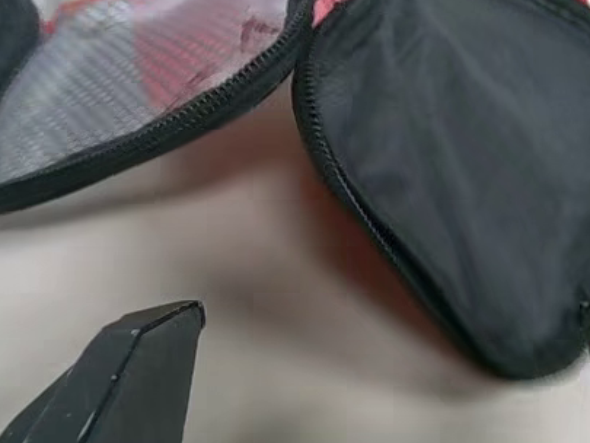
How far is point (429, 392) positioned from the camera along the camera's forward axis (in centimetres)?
14.3

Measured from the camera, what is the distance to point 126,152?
0.157 meters

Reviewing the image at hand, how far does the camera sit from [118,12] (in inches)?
8.46

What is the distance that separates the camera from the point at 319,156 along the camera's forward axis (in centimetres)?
15.1

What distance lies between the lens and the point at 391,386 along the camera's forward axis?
144 millimetres

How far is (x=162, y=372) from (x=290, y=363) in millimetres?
68

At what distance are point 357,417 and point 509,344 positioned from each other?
0.043 m

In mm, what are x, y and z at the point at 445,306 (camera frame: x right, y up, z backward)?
(39, -22, -145)

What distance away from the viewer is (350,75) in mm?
174

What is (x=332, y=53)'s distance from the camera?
17.3 cm

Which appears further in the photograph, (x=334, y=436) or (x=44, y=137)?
(x=44, y=137)

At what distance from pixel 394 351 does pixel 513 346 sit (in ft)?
0.102

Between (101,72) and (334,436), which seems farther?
(101,72)

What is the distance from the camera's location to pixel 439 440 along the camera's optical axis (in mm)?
133

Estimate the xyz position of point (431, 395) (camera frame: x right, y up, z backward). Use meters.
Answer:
(0.035, -0.045, -0.142)

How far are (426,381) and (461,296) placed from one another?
0.079 ft

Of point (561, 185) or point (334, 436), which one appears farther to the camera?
point (561, 185)
